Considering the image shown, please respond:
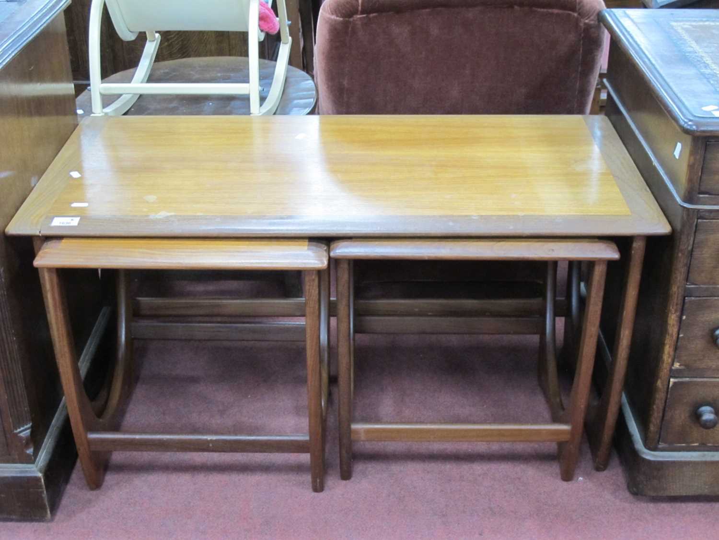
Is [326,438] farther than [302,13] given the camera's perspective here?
No

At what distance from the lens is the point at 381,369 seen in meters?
2.09

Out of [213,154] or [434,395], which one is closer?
[213,154]

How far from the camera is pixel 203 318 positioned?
221 centimetres

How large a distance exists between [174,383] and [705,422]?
1183 mm

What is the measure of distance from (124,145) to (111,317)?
1.66ft

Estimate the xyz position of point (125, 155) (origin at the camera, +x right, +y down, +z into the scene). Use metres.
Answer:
(-0.46, -0.22, 1.67)

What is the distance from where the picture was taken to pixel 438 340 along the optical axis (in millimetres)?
2191

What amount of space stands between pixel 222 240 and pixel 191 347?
798 mm

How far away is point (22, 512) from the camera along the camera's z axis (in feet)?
5.40

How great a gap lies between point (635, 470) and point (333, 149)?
34.2 inches

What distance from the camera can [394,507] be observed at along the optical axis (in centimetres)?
169

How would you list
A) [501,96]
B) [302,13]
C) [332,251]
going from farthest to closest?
[302,13] > [501,96] > [332,251]

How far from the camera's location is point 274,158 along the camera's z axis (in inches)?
65.2

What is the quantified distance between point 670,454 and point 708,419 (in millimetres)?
116

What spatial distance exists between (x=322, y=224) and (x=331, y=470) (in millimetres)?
606

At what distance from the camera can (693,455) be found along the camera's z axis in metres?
1.63

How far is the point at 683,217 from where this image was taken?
1403 millimetres

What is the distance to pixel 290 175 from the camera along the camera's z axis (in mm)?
1591

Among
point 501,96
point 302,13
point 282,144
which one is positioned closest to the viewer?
point 282,144

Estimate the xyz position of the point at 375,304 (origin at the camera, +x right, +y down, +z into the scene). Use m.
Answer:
(0.04, 0.08, 2.01)

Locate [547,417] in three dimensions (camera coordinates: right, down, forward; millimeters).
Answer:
(425, 334, 1922)

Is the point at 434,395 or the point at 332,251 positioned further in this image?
the point at 434,395
